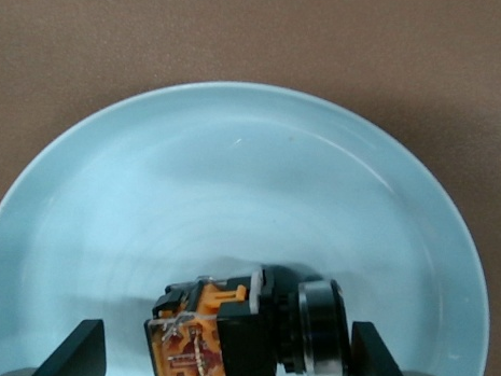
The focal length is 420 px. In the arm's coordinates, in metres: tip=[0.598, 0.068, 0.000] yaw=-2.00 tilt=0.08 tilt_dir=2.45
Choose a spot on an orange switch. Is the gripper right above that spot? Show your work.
Orange switch: pixel (246, 339)
Where the gripper would land: (228, 344)
Gap right in the image ≈ 0.008 m
Gap up in the image ≈ 0.016 m
Image right, in the arm's axes = (cos(yaw), sin(yaw)) = (cos(-2.00), sin(-2.00)) = (-0.416, -0.909)
Image up, in the arm's axes = (-sin(yaw), cos(yaw)) = (0.909, -0.416)
Move = gap right * image right + gap up * image up = 0.008 * (-0.416, -0.909) + 0.016 * (0.909, -0.416) = (0.011, -0.014) m
New position = tip + move = (0.598, 0.068) + (0.011, -0.014) = (0.609, 0.054) m
Distance to move = sqrt(0.011^2 + (-0.014)^2) = 0.018 m
Lined up (within 0.02 m)? 0.018 < 0.02, so yes
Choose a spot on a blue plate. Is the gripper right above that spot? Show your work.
Blue plate: pixel (230, 139)
Where the gripper would land: (228, 344)
Gap right in the image ≈ 0.004 m
Gap up in the image ≈ 0.081 m
Image right, in the arm's axes = (cos(yaw), sin(yaw)) = (cos(-2.00), sin(-2.00)) = (-0.416, -0.909)
Image up, in the arm's axes = (-sin(yaw), cos(yaw)) = (0.909, -0.416)
Move = gap right * image right + gap up * image up = 0.004 * (-0.416, -0.909) + 0.081 * (0.909, -0.416) = (0.072, -0.037) m
New position = tip + move = (0.598, 0.068) + (0.072, -0.037) = (0.670, 0.031) m
Distance to move = sqrt(0.072^2 + (-0.037)^2) = 0.081 m
Lined up (within 0.02 m)? 0.081 >= 0.02, so no
